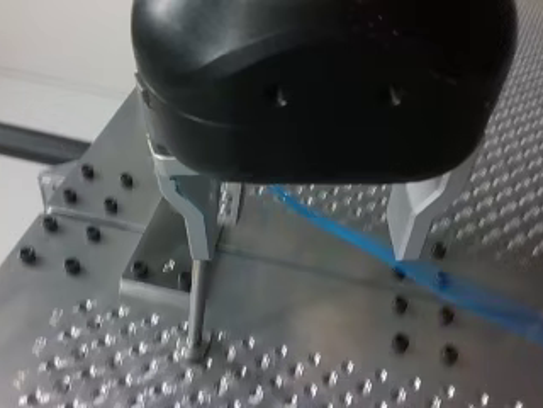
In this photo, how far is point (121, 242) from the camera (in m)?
0.356

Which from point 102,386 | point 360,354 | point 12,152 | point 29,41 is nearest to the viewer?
point 102,386

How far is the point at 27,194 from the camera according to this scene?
1.353m

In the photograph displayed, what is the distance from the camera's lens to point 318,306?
0.338 metres

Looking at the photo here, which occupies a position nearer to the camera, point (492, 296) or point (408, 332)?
point (408, 332)

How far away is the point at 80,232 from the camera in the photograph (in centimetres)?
35.8

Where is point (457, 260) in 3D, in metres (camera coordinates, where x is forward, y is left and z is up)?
(0.388, -0.139, -0.043)

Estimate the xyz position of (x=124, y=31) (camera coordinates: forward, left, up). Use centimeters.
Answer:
(154.6, 43.7, 51.2)

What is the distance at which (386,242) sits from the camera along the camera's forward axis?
0.393m

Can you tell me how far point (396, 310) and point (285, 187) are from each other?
0.135 meters

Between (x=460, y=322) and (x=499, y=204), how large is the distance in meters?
0.142

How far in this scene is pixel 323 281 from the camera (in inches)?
13.96

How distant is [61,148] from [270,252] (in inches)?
9.05

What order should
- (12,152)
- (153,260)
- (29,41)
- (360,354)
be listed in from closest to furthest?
1. (360,354)
2. (153,260)
3. (12,152)
4. (29,41)

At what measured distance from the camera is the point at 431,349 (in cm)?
32.7

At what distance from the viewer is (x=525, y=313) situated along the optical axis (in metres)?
0.360

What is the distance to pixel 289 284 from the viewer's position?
1.144 ft

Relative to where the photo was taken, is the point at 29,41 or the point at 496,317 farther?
the point at 29,41

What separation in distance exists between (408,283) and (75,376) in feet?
0.735

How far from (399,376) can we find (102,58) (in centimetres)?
154.6

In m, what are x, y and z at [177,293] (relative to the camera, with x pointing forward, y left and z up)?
(0.326, 0.060, -0.057)

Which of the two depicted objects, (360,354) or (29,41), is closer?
(360,354)
